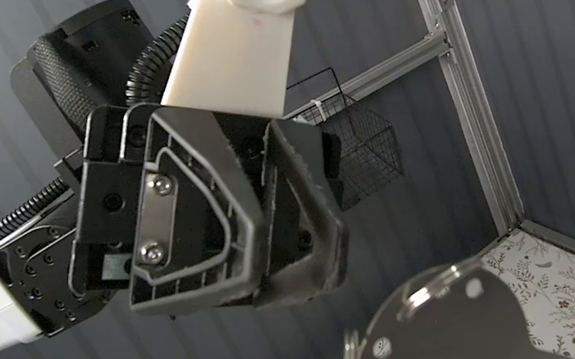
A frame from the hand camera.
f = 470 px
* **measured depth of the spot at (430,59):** 32 in.
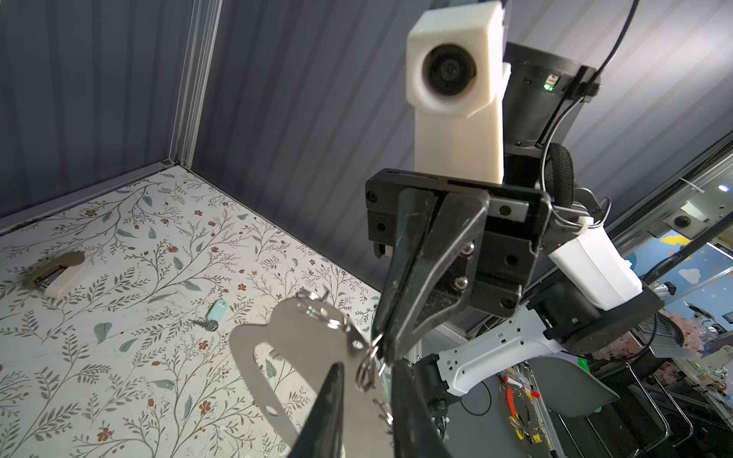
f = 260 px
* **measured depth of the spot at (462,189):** 6 in.
